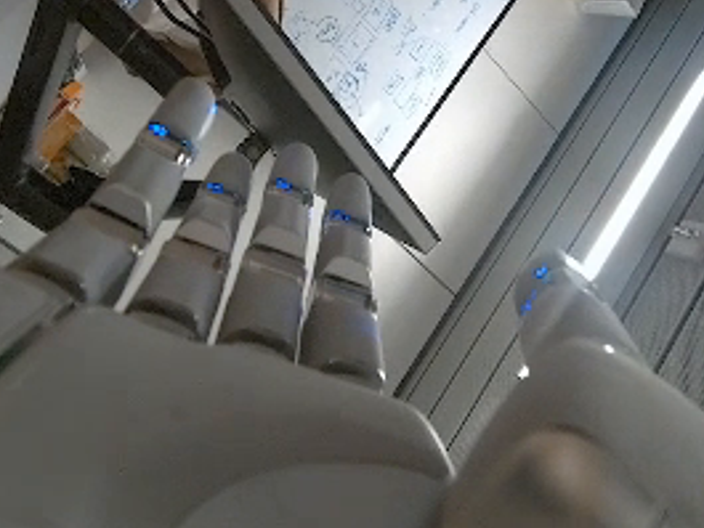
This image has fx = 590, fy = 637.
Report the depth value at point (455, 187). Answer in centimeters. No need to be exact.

That's 283 cm.

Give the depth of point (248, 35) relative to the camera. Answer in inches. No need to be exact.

The camera is 23 in from point (248, 35).

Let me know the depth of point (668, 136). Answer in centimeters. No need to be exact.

Roughly 231 cm.

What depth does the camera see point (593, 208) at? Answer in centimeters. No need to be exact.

Roughly 255 cm.

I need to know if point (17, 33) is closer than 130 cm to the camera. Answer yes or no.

Yes.

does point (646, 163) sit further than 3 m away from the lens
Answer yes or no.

No.

